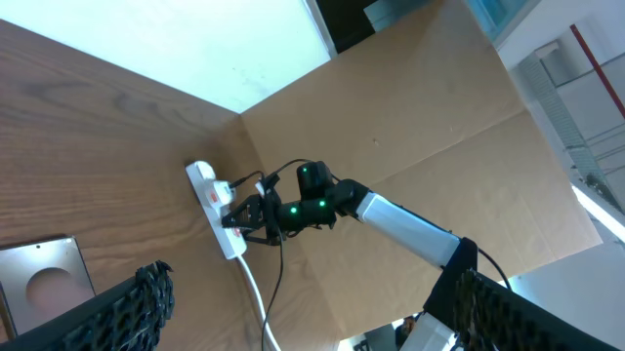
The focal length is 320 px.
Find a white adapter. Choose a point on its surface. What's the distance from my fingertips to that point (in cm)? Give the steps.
Where the fingertips would meet: pixel (311, 287), depth ~ 9.5 cm
White adapter: pixel (213, 191), depth ~ 61.2 cm
Ahead = object depth - fingertip depth = 61.2 - 9.5 = 51.7 cm
Right of the fingertips ~ -19.4 cm
Down from the fingertips ~ -0.3 cm
Total distance = sqrt(ahead**2 + right**2 + down**2) = sqrt(51.7**2 + (-19.4)**2 + (-0.3)**2) = 55.2 cm
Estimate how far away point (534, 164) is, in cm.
86.1
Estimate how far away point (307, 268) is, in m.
1.003
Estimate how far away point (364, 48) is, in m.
0.960
